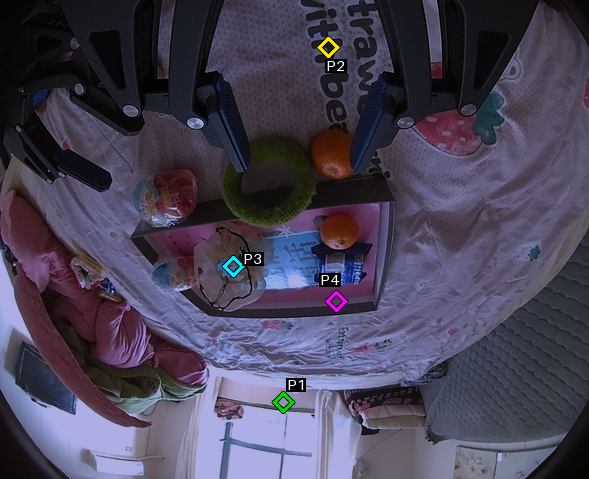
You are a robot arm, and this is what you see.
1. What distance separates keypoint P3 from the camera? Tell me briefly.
24.8 centimeters or so.
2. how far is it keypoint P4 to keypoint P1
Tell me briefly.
About 274.1 centimeters.
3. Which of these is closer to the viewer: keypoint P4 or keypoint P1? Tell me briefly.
Keypoint P4 is nearer the lens.
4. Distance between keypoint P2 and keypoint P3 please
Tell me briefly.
Roughly 23.2 centimeters.
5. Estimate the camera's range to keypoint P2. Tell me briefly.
Close to 12.3 centimeters.
